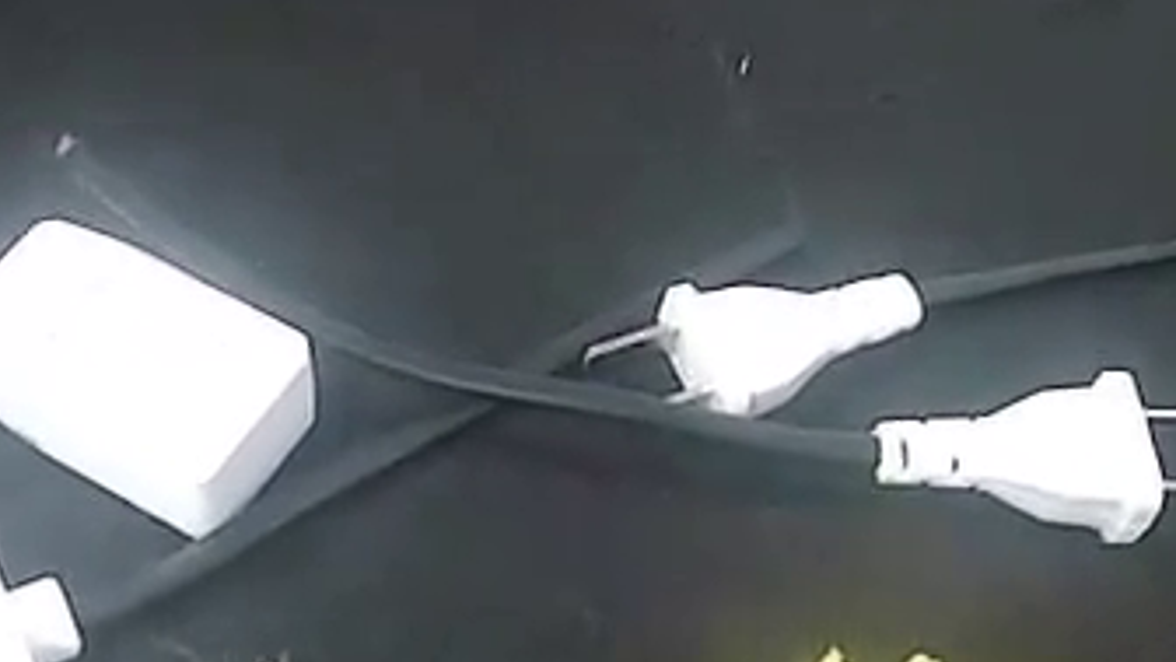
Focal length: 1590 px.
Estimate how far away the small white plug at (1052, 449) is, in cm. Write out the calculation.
Actual size ≈ 1.9 cm
Opposite edges: (1041, 394), (1069, 524)
Size in the image = √((1069 − 1041)² + (524 − 394)²) = 133 px
Distance = focal length × actual size ÷ size in the image = 1590 × 1.9 ÷ 133 = 22.7 cm
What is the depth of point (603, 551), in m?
0.228
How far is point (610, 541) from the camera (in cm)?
22.9
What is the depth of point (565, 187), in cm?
26.3
